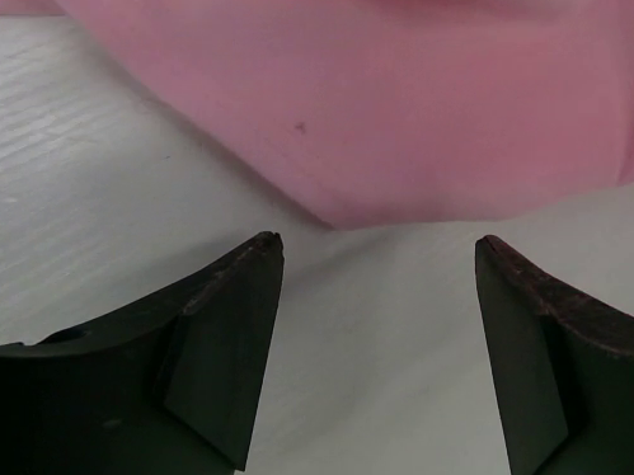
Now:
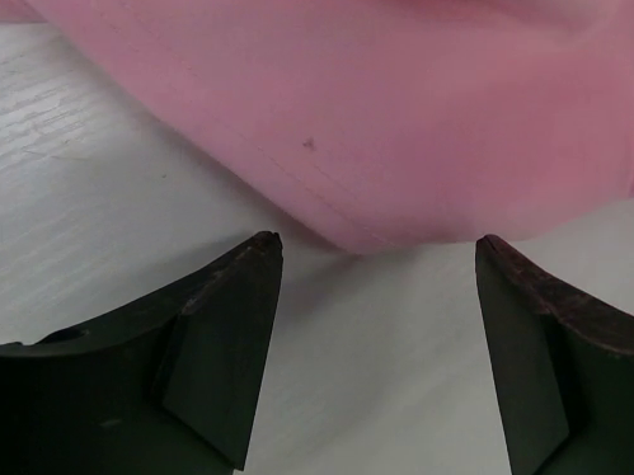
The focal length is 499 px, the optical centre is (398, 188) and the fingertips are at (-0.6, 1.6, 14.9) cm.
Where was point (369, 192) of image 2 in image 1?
[358, 173]
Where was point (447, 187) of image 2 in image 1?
[435, 168]
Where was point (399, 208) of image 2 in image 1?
[388, 188]
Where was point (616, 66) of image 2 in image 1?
[597, 61]
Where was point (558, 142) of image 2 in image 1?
[542, 131]
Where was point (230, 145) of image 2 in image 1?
[230, 129]
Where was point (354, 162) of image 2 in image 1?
[344, 146]
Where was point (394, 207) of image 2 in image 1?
[383, 187]
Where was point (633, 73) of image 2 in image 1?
[613, 67]
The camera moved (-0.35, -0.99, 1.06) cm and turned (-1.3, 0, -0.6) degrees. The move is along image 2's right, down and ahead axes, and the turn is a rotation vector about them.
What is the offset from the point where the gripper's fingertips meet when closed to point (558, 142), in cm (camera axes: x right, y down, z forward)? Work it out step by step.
Same point in image 1: (542, 131)
Lens distortion: small
With the camera's turn undone = (542, 131) rotated by (1.3, 0, 0.6) degrees = (543, 121)
Shift in y = 121 - 142 = -21 px
Pixels from centre = 121 - 188 = -67 px
Depth = (focal length * move down - pixels from centre * move ahead) / shift = (499 * (-0.99) - (-67) * 1.06) / (-21) = (-494.01 - (-71.02)) / (-21) = -422.99 / (-21) = 20.1 cm
Right of the camera = (x - centre x) * depth / focal length = (558 - 398) * 20.1 / 499 = 6.4 cm
Down from the camera = (y - centre y) * depth / focal length = (142 - 188) * 20.1 / 499 = -1.9 cm
From the fingertips = (right, down, depth) - fingertips = (6.4, -1.9, 20.1) - (-0.6, 1.6, 14.9) = (7.0, -3.5, 5.2) cm
Would closing now pinch that exact spot? no
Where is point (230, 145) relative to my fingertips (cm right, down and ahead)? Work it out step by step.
Same point in image 1: (230, 129)
Lens distortion: small
With the camera's turn undone = (230, 129) rotated by (1.3, 0, 0.6) degrees = (230, 116)
Shift in y = 116 - 145 = -29 px
Pixels from centre = 116 - 188 = -72 px
Depth = (focal length * move down - pixels from centre * move ahead) / shift = (499 * (-0.99) - (-72) * 1.06) / (-29) = (-494.01 - (-76.32)) / (-29) = -417.69 / (-29) = 14.4 cm
Right of the camera = (x - centre x) * depth / focal length = (230 - 398) * 14.4 / 499 = -4.8 cm
Down from the camera = (y - centre y) * depth / focal length = (145 - 188) * 14.4 / 499 = -1.2 cm
From the fingertips = (right, down, depth) - fingertips = (-4.8, -1.2, 14.4) - (-0.6, 1.6, 14.9) = (-4.2, -2.8, -0.5) cm
Would closing now pinch that exact spot? no
